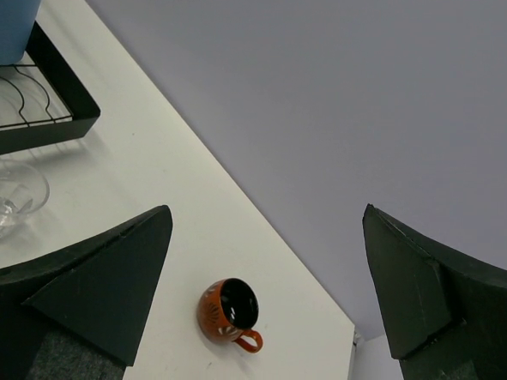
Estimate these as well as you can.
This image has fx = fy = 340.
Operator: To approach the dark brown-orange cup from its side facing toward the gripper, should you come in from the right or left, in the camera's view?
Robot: right
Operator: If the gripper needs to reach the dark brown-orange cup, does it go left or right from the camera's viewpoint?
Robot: left
